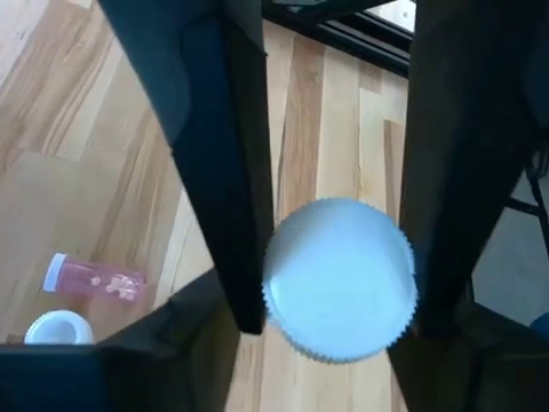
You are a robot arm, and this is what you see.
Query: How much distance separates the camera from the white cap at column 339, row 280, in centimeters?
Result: Estimated at 6.5 centimeters.
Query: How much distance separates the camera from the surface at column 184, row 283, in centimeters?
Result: Estimated at 30.4 centimeters.
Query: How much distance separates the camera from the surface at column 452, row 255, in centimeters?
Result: Estimated at 6.6 centimeters.
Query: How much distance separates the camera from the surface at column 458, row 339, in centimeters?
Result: Estimated at 6.3 centimeters.
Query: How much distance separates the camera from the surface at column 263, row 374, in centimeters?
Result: Estimated at 29.7 centimeters.
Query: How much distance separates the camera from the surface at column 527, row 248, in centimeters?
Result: Estimated at 174.2 centimeters.
